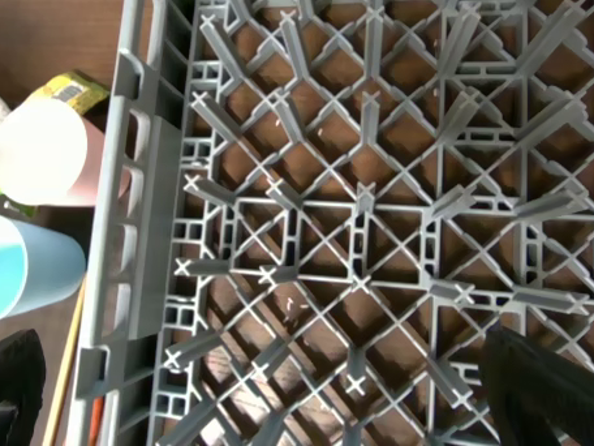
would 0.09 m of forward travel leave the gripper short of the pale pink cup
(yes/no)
yes
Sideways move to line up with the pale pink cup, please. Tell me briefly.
Looks like 0.154 m to the left.
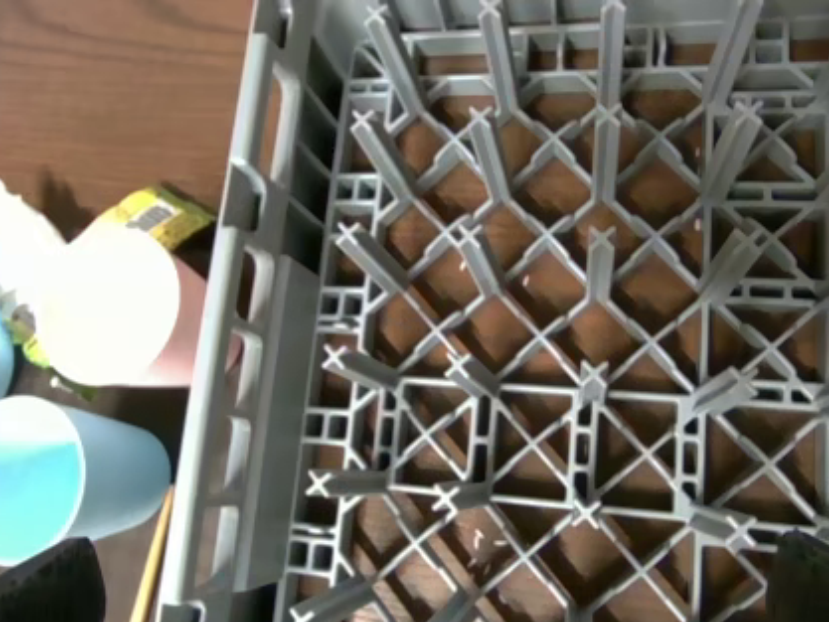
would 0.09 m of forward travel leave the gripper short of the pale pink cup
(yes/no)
yes
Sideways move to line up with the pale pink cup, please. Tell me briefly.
Looks like 0.152 m to the left.
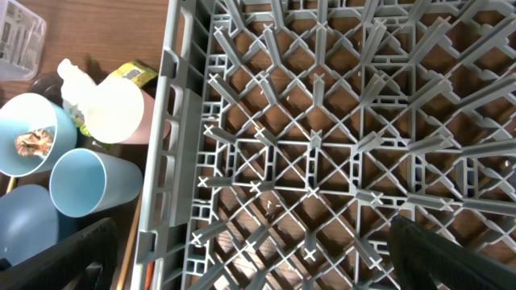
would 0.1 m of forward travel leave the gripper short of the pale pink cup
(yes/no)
yes
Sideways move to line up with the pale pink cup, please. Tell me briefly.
Looks like 0.156 m to the left.
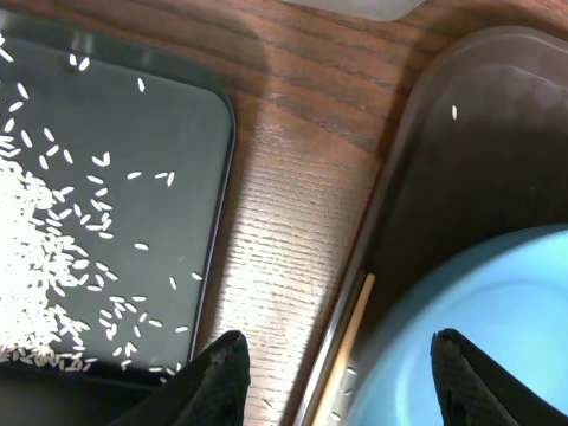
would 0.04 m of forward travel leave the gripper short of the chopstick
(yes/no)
yes
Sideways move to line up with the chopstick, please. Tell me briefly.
Looks like 0.004 m to the right.
